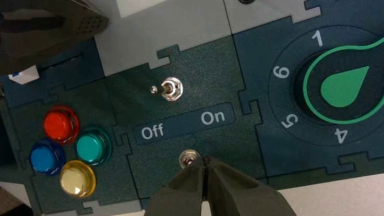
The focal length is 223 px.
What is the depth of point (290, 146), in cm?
14.8
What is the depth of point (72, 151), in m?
0.185
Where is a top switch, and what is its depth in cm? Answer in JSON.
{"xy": [171, 88], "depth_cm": 15.8}
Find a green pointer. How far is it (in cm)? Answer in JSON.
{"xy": [344, 86], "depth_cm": 11.8}
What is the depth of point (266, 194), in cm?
8.2
